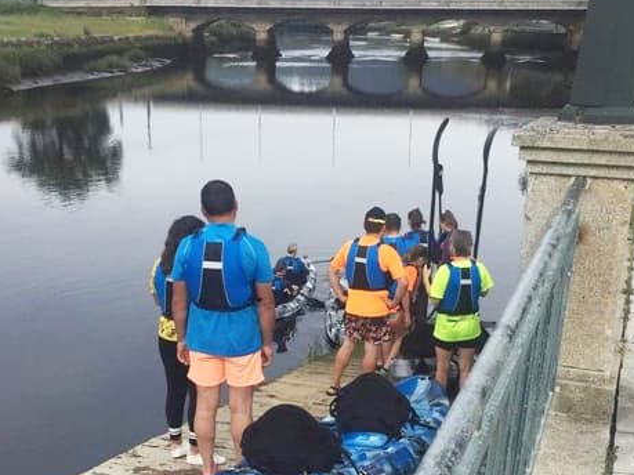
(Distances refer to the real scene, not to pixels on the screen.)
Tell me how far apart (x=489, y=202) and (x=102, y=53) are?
131ft

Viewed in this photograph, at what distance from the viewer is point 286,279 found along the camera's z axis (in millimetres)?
13403

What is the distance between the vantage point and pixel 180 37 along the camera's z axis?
64660mm

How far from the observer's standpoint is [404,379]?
25.0ft

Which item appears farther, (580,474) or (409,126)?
(409,126)

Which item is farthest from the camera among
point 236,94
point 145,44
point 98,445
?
point 145,44

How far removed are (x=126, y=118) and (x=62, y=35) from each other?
850 inches

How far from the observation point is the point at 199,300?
4.74 m

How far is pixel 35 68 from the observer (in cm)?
4441

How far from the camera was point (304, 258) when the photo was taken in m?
14.6

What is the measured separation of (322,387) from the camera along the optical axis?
8470mm

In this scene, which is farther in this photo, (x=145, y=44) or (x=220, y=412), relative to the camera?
(x=145, y=44)

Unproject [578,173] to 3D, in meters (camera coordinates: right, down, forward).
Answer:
(1.32, -0.33, 4.13)

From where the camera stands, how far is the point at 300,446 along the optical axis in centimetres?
516

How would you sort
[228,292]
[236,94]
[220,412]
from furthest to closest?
[236,94]
[220,412]
[228,292]

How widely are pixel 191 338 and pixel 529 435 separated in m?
2.36

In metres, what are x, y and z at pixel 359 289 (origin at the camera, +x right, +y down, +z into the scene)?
(0.37, 0.45, 7.03)

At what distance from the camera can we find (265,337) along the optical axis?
4.93 meters

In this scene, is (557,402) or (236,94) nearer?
(557,402)

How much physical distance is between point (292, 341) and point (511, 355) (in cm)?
1037

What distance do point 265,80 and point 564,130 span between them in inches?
1882

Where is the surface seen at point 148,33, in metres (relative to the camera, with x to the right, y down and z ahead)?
(-12.76, -15.42, 61.09)

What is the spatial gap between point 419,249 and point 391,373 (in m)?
1.34
